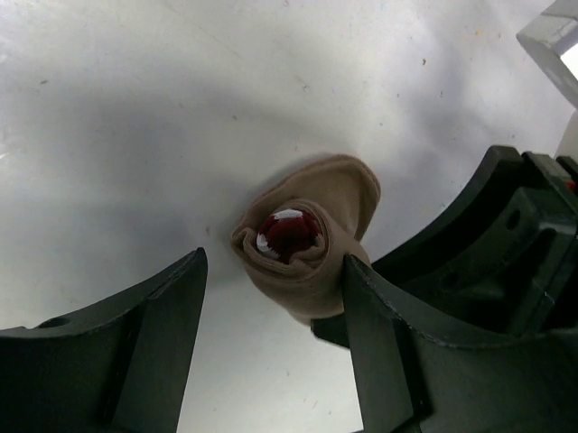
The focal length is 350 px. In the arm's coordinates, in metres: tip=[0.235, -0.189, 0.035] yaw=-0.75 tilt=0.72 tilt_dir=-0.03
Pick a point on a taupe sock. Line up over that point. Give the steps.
Taupe sock: at (336, 188)
Going straight down, the gripper lands at: (273, 260)
Gap right in the image ≈ 0.044 m
Gap up in the image ≈ 0.019 m
Image right, in the arm's axes = (cos(yaw), sin(yaw)) = (cos(-0.75), sin(-0.75)) = (0.732, -0.682)
Image up, in the arm's axes = (-sin(yaw), cos(yaw)) = (0.682, 0.732)
Move = gap right × image right + gap up × image up = 0.044 × (0.732, -0.682) + 0.019 × (0.682, 0.732) = (0.045, -0.016) m
Target = tip + move = (0.235, -0.189) + (0.045, -0.016) = (0.280, -0.205) m
Distance to move = √(0.045² + (-0.016)²) = 0.048 m
Already lined up (within 0.02 m)? 0.048 ≥ 0.02, so no
